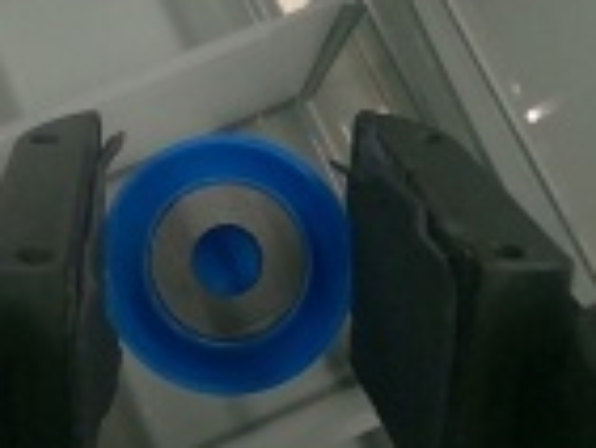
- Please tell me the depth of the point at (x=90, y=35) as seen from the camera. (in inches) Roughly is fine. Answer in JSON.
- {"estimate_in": 6}
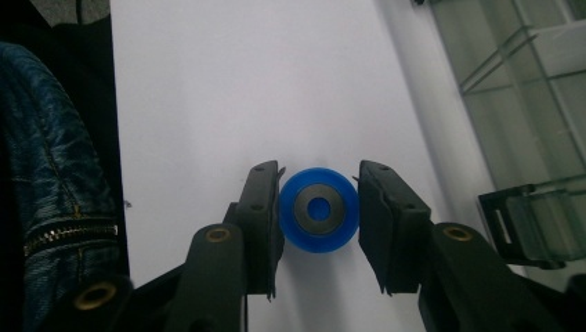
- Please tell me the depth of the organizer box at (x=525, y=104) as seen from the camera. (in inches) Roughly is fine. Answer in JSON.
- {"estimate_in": 4}
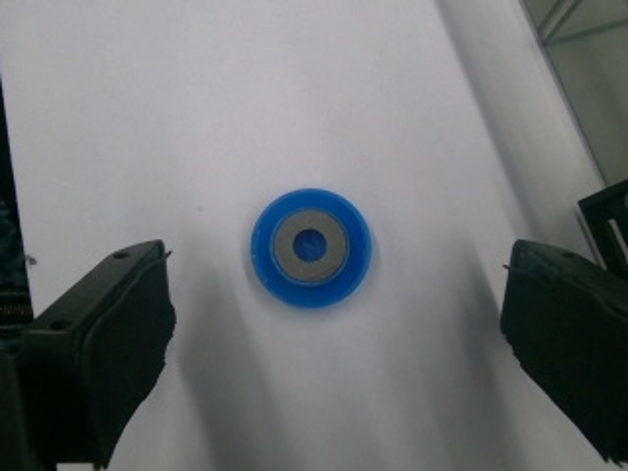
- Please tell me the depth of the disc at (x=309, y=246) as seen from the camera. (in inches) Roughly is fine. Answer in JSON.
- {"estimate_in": 4}
